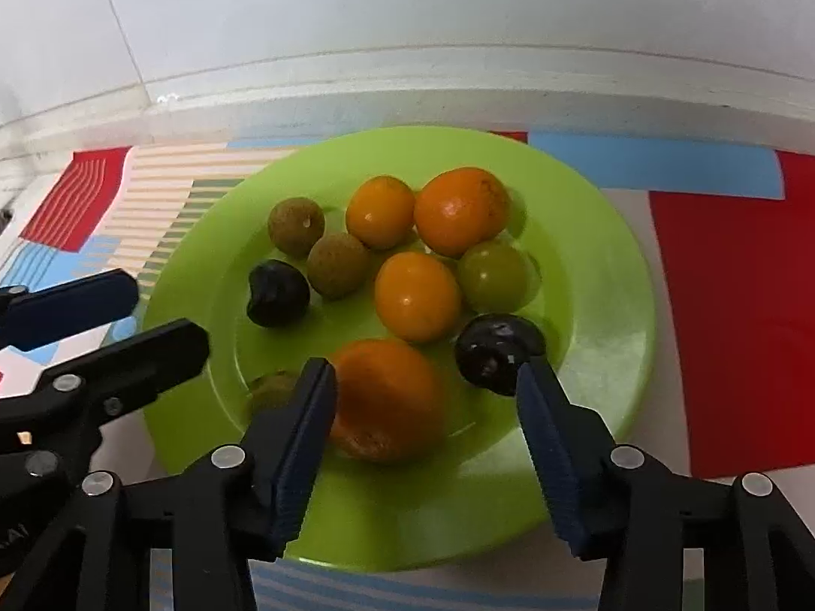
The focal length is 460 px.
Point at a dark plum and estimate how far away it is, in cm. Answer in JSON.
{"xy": [499, 355], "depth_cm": 14.6}
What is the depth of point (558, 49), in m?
0.233
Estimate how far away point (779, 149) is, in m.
0.220
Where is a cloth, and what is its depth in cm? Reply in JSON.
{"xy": [795, 313], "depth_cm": 16.5}
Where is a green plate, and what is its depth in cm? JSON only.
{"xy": [608, 328], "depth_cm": 16.1}
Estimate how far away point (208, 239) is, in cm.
21.9
